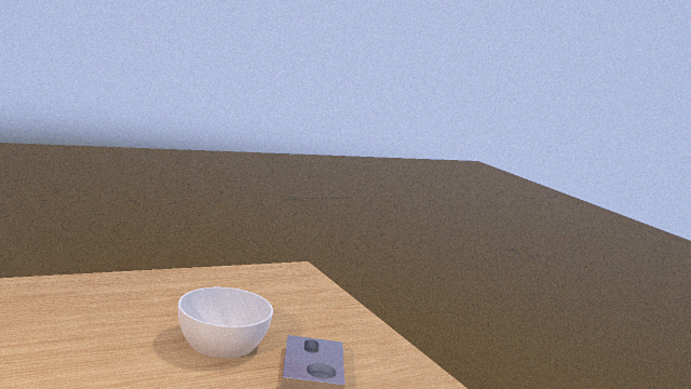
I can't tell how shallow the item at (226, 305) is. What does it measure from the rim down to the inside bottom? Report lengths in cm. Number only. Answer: 6.2
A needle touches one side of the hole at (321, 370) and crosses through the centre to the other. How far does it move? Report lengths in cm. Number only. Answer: 4.8
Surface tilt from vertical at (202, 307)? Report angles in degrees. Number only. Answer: 18
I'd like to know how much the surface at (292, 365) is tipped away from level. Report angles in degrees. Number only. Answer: 0
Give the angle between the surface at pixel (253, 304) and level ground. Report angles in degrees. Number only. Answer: 81
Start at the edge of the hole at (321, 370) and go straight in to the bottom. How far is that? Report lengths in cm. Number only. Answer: 1.4
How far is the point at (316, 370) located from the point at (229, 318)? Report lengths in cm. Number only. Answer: 21.1
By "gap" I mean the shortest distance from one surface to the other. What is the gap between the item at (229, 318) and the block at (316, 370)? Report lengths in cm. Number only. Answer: 3.7
